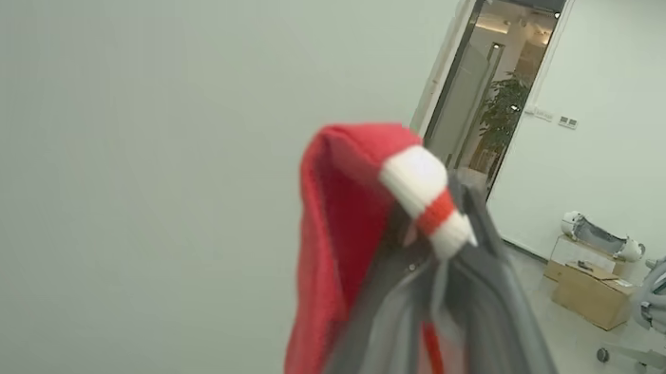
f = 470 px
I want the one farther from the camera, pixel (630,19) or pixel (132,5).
pixel (630,19)
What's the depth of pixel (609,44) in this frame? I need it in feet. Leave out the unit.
11.2
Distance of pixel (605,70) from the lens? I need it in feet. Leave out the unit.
11.2
